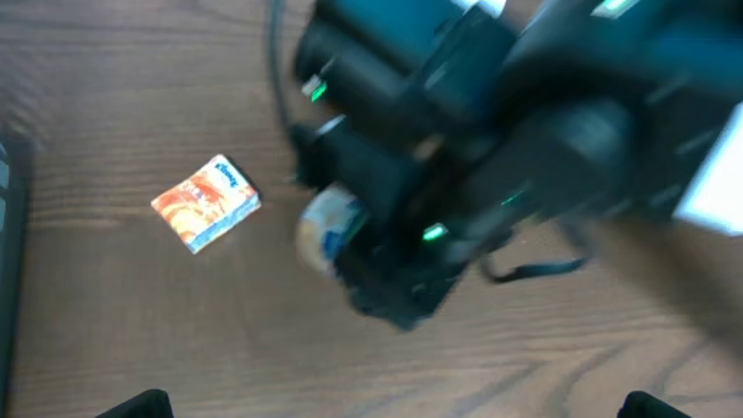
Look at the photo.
Planning a pinch grasp: is the packet narrower than the 3 centimeters finger gap? Write 1 for yes and 0 for no.
0
Say the depth of the packet. Tell me briefly.
The depth is 38.8 centimeters.
